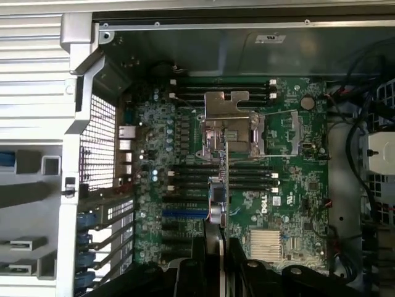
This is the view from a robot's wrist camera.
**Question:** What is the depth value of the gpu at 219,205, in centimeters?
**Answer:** 14.0 centimeters

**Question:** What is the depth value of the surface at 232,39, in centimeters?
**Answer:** 26.1 centimeters

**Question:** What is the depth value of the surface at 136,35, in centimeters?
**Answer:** 24.4 centimeters

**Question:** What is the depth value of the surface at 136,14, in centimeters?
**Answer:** 23.1 centimeters

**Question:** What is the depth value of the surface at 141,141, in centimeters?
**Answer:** 37.3 centimeters

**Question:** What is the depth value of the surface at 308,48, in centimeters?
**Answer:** 27.9 centimeters

